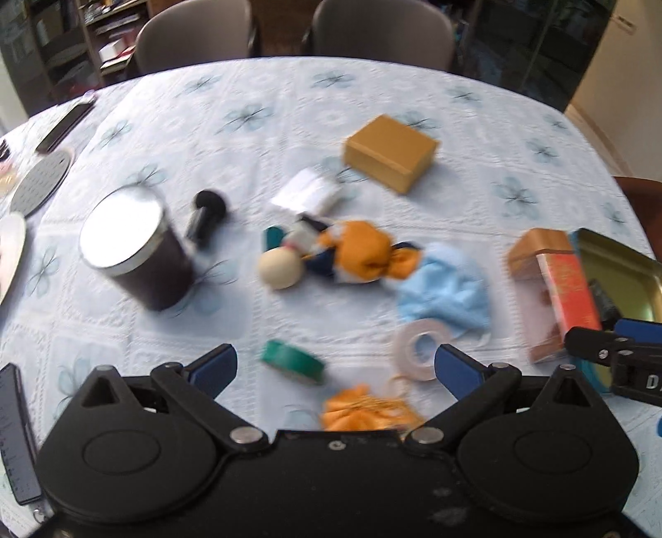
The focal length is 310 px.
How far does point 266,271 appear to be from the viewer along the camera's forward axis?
25.8cm

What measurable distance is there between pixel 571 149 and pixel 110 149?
2.847 feet

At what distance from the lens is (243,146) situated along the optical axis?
0.38 metres

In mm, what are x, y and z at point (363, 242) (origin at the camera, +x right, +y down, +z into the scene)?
(21, -25, 260)

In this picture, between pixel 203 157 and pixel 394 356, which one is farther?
pixel 203 157

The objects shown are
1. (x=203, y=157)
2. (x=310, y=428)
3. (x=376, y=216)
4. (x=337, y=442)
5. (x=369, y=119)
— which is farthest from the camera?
(x=369, y=119)

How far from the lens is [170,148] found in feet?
1.22

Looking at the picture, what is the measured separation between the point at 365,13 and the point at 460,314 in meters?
1.10

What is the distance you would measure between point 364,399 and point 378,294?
105 millimetres

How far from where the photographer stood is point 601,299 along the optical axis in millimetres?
273

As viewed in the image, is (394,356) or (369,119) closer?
(394,356)

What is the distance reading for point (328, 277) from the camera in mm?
292

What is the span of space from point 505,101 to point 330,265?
0.58 m

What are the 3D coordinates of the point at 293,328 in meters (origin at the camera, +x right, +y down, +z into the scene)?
(-0.040, 0.049, 0.266)

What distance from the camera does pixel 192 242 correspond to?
29.4cm

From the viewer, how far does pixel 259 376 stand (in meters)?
0.24

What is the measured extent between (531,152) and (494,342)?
370 millimetres

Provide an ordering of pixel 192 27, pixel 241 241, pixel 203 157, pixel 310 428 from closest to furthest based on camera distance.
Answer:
1. pixel 310 428
2. pixel 241 241
3. pixel 203 157
4. pixel 192 27

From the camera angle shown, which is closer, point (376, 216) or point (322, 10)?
point (376, 216)

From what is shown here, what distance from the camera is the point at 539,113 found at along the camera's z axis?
527 millimetres

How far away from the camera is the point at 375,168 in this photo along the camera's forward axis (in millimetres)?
340

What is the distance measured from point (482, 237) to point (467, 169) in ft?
0.38

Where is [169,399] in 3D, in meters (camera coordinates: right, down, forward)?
(-0.049, 0.037, 0.074)
